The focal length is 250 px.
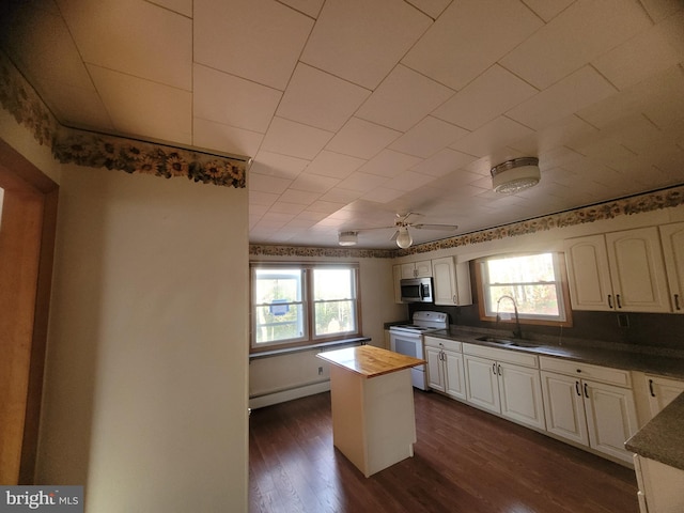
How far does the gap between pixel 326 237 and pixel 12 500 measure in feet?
10.6

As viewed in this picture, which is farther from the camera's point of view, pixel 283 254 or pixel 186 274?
pixel 283 254

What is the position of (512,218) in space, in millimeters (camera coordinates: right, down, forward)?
(2051, -456, 3061)

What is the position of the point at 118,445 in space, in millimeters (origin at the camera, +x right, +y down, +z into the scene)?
(-916, 772, 1041)

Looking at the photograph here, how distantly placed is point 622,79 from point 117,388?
2.29m

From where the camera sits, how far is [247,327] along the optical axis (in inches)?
51.0

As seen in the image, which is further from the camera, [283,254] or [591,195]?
[283,254]

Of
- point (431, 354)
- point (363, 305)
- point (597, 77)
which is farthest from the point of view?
point (363, 305)

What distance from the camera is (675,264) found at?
2.11m

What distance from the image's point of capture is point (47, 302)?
979 mm

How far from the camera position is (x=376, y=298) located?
4977 millimetres

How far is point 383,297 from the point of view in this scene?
16.6ft

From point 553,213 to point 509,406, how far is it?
2.26 meters

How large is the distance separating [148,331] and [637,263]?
3.73 meters

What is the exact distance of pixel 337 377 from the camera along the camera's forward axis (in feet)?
8.66

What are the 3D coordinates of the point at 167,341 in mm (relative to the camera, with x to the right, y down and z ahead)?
(-787, 383, 1146)

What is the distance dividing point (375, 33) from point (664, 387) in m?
3.14

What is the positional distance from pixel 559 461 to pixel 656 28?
311cm

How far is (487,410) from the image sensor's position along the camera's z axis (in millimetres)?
3174

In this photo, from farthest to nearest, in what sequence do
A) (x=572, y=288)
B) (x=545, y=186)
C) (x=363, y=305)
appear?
(x=363, y=305)
(x=572, y=288)
(x=545, y=186)

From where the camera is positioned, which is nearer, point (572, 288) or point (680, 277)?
point (680, 277)

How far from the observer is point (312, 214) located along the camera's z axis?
99.3 inches

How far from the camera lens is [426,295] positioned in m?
4.34
